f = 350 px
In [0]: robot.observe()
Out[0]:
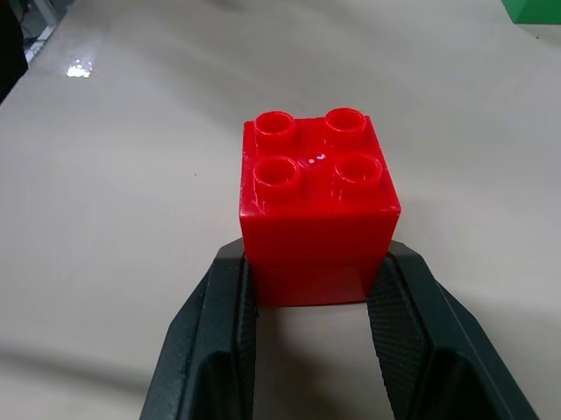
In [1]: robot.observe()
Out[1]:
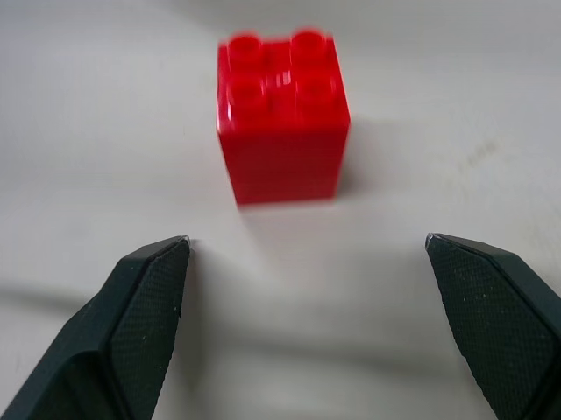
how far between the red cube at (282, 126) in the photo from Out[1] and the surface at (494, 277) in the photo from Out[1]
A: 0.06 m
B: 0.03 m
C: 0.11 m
A
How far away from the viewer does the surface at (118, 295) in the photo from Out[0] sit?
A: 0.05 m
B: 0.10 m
B
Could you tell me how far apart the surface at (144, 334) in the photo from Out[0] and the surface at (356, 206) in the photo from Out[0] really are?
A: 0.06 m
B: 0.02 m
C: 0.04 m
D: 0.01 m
A
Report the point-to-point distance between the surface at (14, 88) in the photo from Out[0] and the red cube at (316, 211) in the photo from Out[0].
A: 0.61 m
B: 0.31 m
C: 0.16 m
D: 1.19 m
C
